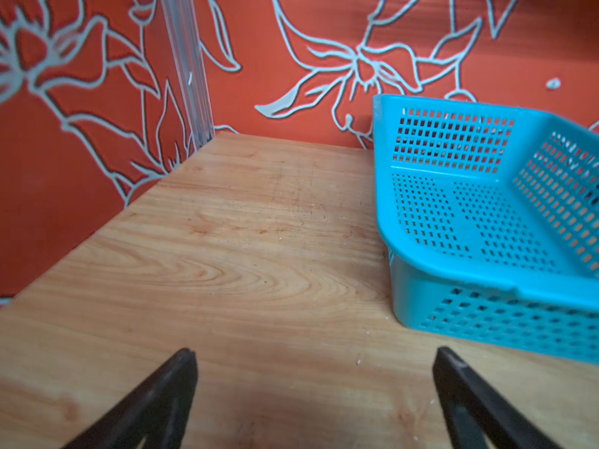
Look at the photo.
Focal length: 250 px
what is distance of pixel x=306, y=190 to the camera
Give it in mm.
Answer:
The depth is 363mm.
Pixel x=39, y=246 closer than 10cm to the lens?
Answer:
No.
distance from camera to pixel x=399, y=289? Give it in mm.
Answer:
It's about 182mm away.
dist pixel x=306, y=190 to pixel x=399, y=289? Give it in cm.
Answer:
About 21.2cm, straight-line.
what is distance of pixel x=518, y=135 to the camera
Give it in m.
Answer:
I'd estimate 0.355m.
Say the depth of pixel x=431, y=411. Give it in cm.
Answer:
Pixel x=431, y=411 sits about 16.3cm away.
